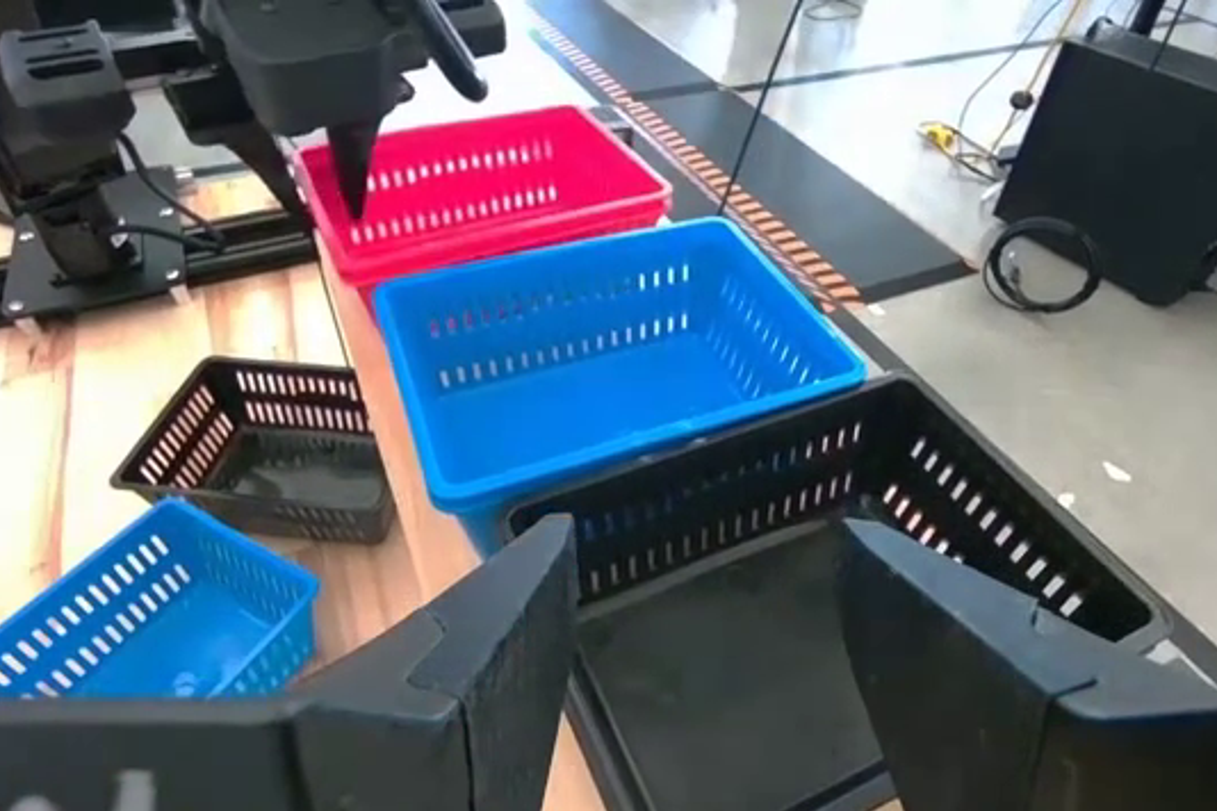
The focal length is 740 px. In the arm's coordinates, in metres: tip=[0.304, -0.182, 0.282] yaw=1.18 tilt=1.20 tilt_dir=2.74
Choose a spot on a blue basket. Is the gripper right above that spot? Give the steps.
Blue basket: pixel (591, 349)
Spot straight below the gripper: below the picture
Gap right in the picture ≈ -0.031 m
Gap up in the picture ≈ 0.201 m
Picture right, in the arm's axes = (cos(yaw), sin(yaw)) = (cos(1.18), sin(1.18)) = (0.381, 0.925)
Picture up, in the arm's axes = (-sin(yaw), cos(yaw)) = (-0.925, 0.381)
Move = gap right * picture right + gap up * picture up = -0.031 * (0.381, 0.925) + 0.201 * (-0.925, 0.381) = (-0.198, 0.048) m
Target = tip + move = (0.304, -0.182) + (-0.198, 0.048) = (0.106, -0.134) m
Length of the move = sqrt((-0.198)^2 + 0.048^2) = 0.204 m
Lined up (within 0.02 m)? 0.204 >= 0.02, so no
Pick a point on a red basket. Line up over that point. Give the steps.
Red basket: pixel (509, 183)
Spot straight below the gripper: below the picture
Gap right in the picture ≈ -0.083 m
Gap up in the picture ≈ 0.313 m
Picture right, in the arm's axes = (cos(yaw), sin(yaw)) = (cos(1.18), sin(1.18)) = (0.381, 0.925)
Picture up, in the arm's axes = (-sin(yaw), cos(yaw)) = (-0.925, 0.381)
Move = gap right * picture right + gap up * picture up = -0.083 * (0.381, 0.925) + 0.313 * (-0.925, 0.381) = (-0.321, 0.042) m
Target = tip + move = (0.304, -0.182) + (-0.321, 0.042) = (-0.017, -0.140) m
Length of the move = sqrt((-0.321)^2 + 0.042^2) = 0.324 m
Lined up before moving (within 0.02 m)? 0.324 >= 0.02, so no
